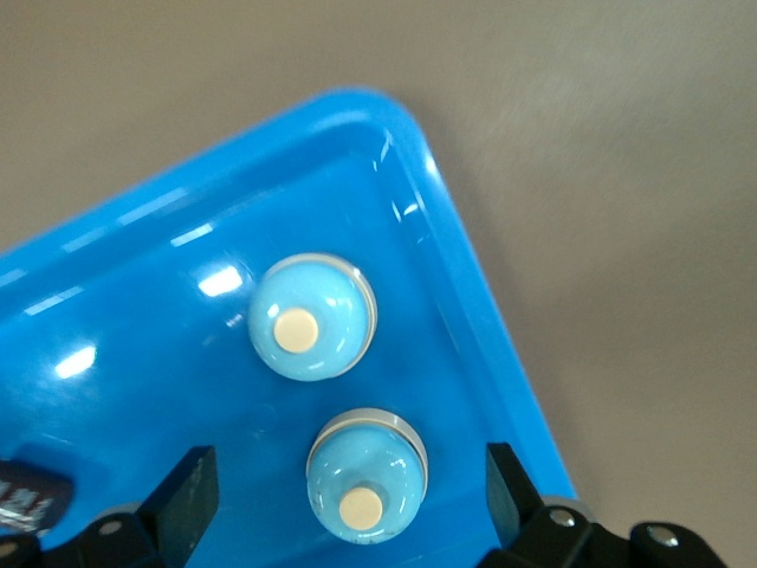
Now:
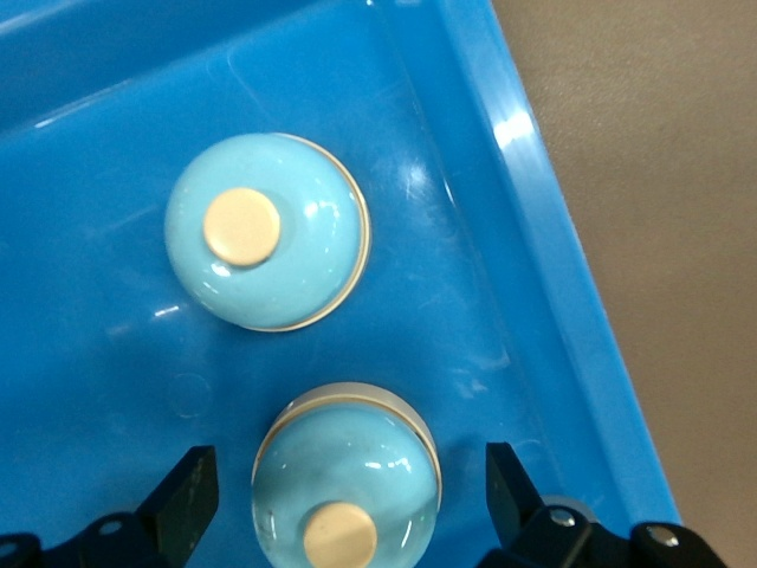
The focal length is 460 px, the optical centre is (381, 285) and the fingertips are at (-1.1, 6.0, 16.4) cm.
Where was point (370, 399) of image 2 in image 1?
[379, 421]
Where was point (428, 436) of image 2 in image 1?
[420, 442]
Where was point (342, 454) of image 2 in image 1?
[362, 457]
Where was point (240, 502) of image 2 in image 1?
[298, 486]
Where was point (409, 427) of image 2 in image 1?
[405, 439]
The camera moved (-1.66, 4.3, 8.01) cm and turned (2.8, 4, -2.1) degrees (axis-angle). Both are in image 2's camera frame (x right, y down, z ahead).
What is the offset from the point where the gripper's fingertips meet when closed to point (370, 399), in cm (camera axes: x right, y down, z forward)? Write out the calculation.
Match in image 1: (379, 421)
Lens distortion: small
With the camera's turn undone = (379, 421) rotated by (-2.8, -4, 2.1) degrees = (341, 446)
Disparity in y = 446 - 399 = 47 px
Pixels from centre = 446 - 285 = 161 px
Depth = (focal length · move down - pixels from centre · move ahead) / disparity = (460 · 4.3 - 161 · 8.01) / 47 = (1978 - 1289.61) / 47 = 688.39 / 47 = 14.6 cm
Right of the camera = (x - centre x) · depth / focal length = (370 - 381) · 14.6 / 460 = -0.3 cm
Down from the camera = (y - centre y) · depth / focal length = (399 - 285) · 14.6 / 460 = 3.6 cm
From the fingertips = (right, down, depth) - fingertips = (-0.3, 3.6, 14.6) - (-1.1, 6.0, 16.4) = (0.8, -2.4, -1.8) cm
If I closed now, would that point be between the fingertips? no
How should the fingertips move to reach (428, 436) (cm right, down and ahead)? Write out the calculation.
Match in image 1: (420, 442)
Lens distortion: small
With the camera's turn undone = (420, 442) rotated by (-2.8, -4, 2.1) degrees = (382, 468)
Disparity in x = 382 - 428 = -46 px
Pixels from centre = 382 - 381 = 1 px
Depth = (focal length · move right - pixels from centre · move ahead) / disparity = (460 · (-1.66) - 1 · 8.01) / (-46) = (-763.6 - 8.01) / (-46) = -771.61 / (-46) = 16.8 cm
Right of the camera = (x - centre x) · depth / focal length = (428 - 381) · 16.8 / 460 = 1.7 cm
Down from the camera = (y - centre y) · depth / focal length = (436 - 285) · 16.8 / 460 = 5.5 cm
From the fingertips = (right, down, depth) - fingertips = (1.7, 5.5, 16.8) - (-1.1, 6.0, 16.4) = (2.8, -0.5, 0.4) cm
If I closed now, would that point be between the fingertips? maybe
